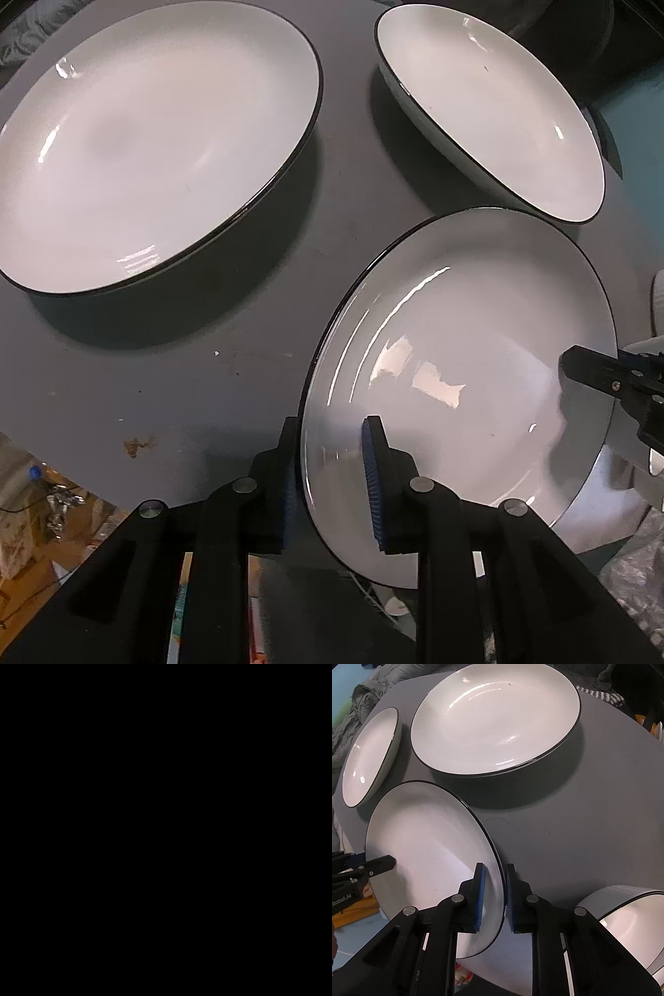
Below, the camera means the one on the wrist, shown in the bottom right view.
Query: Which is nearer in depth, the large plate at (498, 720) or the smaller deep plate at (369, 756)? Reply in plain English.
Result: In the comparison between the large plate at (498, 720) and the smaller deep plate at (369, 756), the closer to the camera is the large plate.
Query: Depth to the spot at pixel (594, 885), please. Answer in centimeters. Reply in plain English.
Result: The camera sees the spot at pixel (594, 885) at a depth of 11.7 centimeters.
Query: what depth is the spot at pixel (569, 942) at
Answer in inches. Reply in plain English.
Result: From the viewpoint of this photo, the spot at pixel (569, 942) is 2.1 inches away.
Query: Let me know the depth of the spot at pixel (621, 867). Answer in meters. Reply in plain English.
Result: Relative to the camera, the spot at pixel (621, 867) sits at a depth of 0.110 meters.
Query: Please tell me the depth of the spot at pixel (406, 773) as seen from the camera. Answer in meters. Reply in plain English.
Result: In this image, the depth of the spot at pixel (406, 773) is roughly 0.167 meters.
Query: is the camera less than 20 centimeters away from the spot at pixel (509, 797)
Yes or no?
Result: yes
